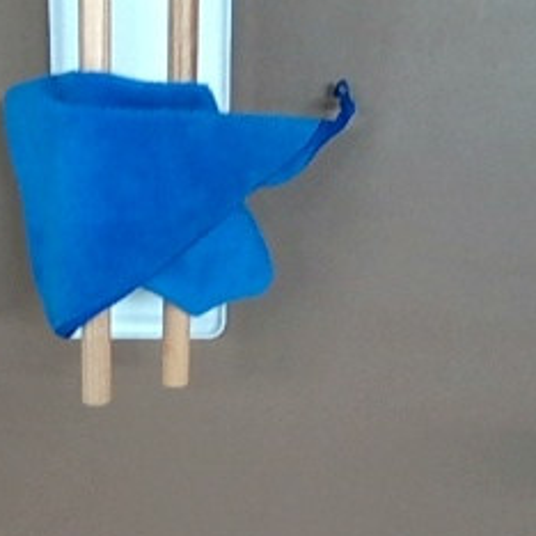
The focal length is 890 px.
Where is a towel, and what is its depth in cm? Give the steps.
Location: (136, 175)
Edge pixels: (174, 82), (212, 306)
Size in the image = sqrt((212 - 174)**2 + (306 - 82)**2) = 227 px
Physical size ~ 11.5 cm
Depth = focal length * physical size / size in the image = 890 * 11.5 / 227 = 45.1 cm
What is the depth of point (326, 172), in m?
0.55
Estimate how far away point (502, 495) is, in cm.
60.5
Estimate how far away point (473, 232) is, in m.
0.56
